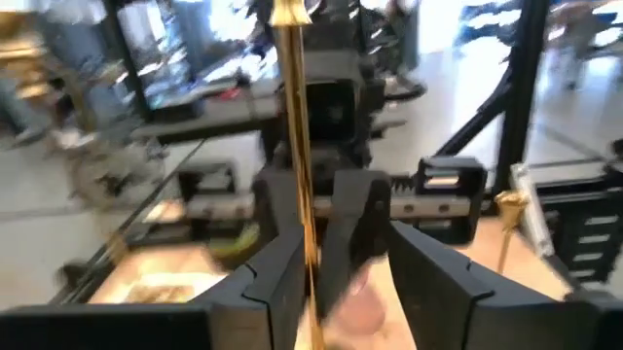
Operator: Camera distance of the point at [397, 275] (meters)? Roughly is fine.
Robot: approximately 0.09m
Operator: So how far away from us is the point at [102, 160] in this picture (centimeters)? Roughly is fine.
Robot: approximately 227cm
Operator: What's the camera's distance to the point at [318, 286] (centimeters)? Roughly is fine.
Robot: approximately 13cm
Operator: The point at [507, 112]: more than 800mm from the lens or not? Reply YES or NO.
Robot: NO
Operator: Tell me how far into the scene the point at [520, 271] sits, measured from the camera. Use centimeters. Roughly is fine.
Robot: approximately 46cm
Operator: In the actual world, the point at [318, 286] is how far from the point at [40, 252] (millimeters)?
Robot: approximately 2866mm
